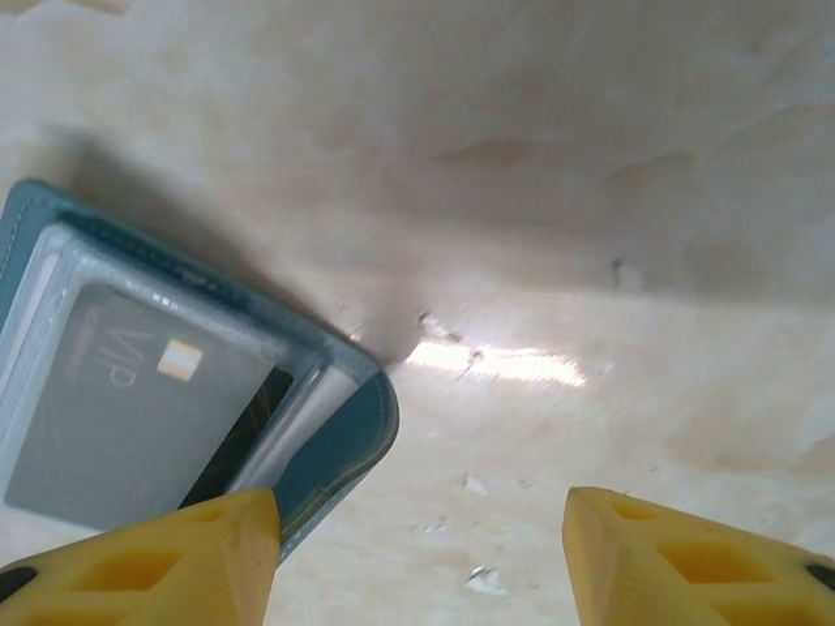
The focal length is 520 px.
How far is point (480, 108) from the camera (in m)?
0.12
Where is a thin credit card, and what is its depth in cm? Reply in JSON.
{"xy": [146, 391], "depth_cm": 14.3}
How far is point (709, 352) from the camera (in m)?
0.13
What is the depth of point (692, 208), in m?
0.12
